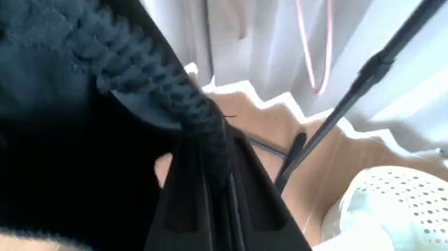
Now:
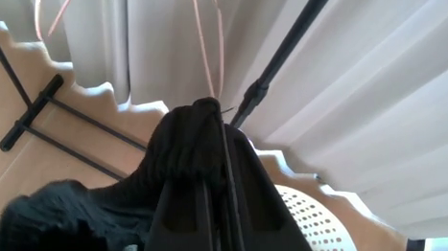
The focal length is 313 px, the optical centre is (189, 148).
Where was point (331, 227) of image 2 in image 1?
out of view
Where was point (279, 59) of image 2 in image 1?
[414, 24]
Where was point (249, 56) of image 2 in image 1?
[353, 19]
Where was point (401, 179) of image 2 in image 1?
out of view
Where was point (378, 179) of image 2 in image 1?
out of view
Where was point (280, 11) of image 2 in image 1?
out of view
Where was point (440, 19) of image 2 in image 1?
out of view
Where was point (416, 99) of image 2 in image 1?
out of view
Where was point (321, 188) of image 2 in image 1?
out of view
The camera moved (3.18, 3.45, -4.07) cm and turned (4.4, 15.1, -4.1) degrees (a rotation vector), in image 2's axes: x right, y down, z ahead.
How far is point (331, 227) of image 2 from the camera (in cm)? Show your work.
Match in image 1: out of view, so can't triangulate
Estimated depth ≈ 107.5 cm
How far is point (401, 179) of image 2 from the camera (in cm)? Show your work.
Match in image 1: out of view, so can't triangulate
Estimated depth ≈ 104.8 cm
